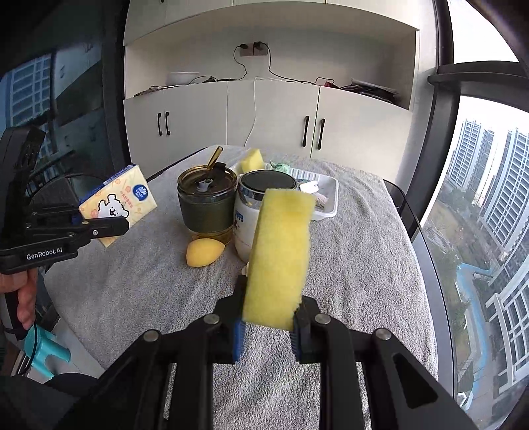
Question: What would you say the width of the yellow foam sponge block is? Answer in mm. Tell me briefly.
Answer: Looks like 26 millimeters.

